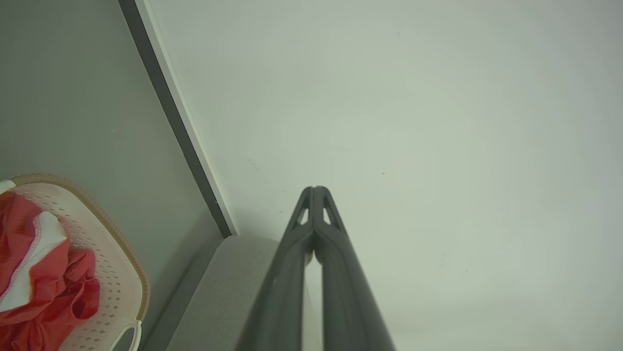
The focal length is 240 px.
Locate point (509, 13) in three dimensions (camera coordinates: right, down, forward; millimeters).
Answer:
(400, -350, 456)

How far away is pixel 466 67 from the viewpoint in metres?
0.52

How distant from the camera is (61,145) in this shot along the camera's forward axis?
0.40 metres

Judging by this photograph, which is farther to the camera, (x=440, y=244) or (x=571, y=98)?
(x=440, y=244)

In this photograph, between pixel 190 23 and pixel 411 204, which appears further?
pixel 411 204

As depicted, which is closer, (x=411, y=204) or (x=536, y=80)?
(x=536, y=80)

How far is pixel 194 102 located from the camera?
1.961 feet

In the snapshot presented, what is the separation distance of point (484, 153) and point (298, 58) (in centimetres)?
54.2

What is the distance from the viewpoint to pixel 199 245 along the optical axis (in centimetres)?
78.8

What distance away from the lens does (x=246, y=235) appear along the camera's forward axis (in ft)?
2.80

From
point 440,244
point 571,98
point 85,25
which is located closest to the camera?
point 85,25

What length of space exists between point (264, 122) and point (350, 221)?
0.41 meters

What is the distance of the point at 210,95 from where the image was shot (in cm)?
58.8

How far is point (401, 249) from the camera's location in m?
0.80

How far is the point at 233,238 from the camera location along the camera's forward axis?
85.1 centimetres

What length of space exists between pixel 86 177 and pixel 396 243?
0.83 metres

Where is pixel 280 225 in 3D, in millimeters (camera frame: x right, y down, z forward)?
(-114, 140, 818)

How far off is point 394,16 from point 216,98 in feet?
1.47

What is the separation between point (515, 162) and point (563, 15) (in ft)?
1.08

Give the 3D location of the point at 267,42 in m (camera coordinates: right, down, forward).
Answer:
(-0.102, -0.317, 0.519)

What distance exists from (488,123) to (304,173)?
49.5cm

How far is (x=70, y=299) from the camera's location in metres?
0.34

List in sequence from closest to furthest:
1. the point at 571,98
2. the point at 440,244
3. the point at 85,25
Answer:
the point at 85,25 → the point at 571,98 → the point at 440,244
